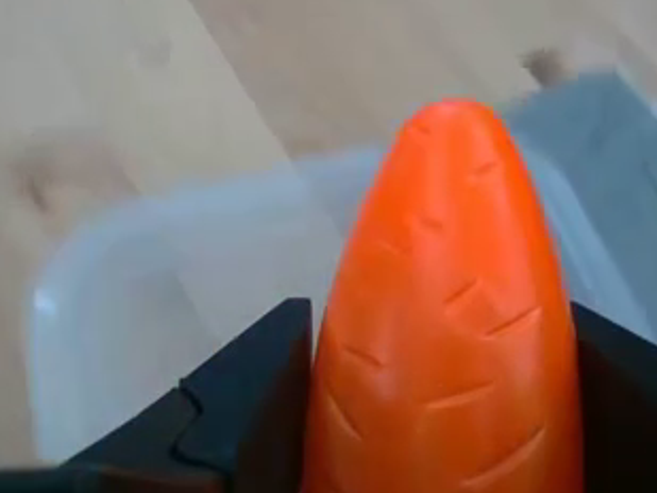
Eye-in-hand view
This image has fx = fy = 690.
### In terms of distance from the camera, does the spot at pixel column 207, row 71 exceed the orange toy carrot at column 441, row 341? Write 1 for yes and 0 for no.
1

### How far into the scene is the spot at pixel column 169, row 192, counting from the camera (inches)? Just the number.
8.4

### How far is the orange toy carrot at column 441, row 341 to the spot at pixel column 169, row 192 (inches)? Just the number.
5.7

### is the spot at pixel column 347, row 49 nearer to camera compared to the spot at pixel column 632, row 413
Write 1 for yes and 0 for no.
0

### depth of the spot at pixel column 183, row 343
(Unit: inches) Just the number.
7.4

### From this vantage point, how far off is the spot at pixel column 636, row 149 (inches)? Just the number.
8.1

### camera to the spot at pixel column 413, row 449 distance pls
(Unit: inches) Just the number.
3.3

